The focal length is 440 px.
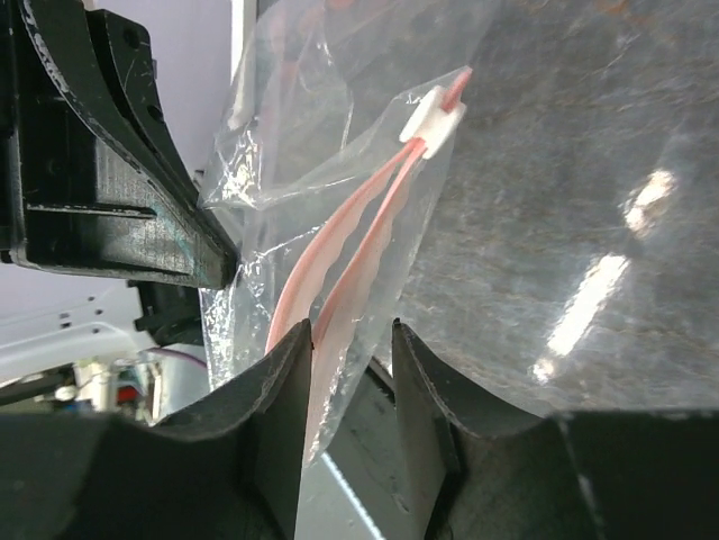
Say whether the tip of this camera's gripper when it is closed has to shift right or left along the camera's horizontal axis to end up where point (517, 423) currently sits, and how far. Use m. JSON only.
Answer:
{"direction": "right", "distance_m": 0.027}

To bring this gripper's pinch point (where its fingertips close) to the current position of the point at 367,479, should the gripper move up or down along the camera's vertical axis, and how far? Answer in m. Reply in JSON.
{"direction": "down", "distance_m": 0.175}

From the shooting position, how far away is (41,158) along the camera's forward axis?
0.527ft

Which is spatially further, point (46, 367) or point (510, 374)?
point (46, 367)

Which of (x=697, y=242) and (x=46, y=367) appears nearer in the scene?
(x=697, y=242)

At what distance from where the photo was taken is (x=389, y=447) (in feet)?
1.271

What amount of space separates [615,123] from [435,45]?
0.154 meters

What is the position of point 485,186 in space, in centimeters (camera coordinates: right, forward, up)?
(8.9, 30.4, 5.9)

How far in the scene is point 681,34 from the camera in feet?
0.705

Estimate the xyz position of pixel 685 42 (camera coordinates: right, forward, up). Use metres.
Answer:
(0.161, 0.213, 0.112)

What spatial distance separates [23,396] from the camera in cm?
122.0

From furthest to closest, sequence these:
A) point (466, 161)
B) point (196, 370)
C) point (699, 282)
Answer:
point (196, 370)
point (466, 161)
point (699, 282)

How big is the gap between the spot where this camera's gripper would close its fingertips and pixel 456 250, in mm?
195

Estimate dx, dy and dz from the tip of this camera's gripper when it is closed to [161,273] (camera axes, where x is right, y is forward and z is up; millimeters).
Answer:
(-71, 14, 20)

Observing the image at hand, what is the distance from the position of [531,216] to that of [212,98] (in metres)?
0.560

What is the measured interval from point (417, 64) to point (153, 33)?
42.6 centimetres

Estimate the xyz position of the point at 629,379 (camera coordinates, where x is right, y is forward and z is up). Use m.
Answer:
(0.149, 0.239, -0.059)

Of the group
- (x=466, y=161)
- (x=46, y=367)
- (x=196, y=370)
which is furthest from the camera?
(x=196, y=370)

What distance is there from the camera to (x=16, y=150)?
15.5 cm

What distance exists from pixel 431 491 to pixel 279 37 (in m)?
0.548

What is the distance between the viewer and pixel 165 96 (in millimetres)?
632

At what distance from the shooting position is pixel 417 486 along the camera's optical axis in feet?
0.247

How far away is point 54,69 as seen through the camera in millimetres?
148

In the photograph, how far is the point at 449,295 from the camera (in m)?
0.332

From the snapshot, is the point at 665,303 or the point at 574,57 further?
the point at 574,57

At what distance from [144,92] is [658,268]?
0.258 metres

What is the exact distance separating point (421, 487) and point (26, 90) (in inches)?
7.17
